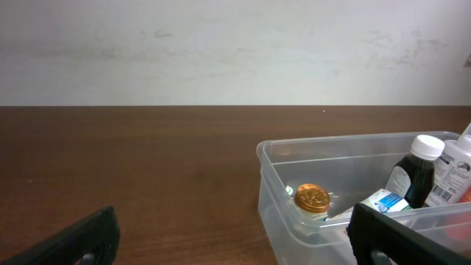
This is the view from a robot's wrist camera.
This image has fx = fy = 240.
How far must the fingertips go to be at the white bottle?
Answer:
Approx. 0.367 m
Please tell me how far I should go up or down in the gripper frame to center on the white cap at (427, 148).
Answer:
0.073 m down
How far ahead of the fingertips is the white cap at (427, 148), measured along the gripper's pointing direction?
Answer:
Approx. 0.184 m
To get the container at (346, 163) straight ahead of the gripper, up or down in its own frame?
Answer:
Down
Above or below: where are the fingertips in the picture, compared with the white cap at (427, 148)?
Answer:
Below
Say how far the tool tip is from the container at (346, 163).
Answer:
Approx. 0.295 m
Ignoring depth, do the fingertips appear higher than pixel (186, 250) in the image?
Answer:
Yes
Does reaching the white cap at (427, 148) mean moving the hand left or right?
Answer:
Right
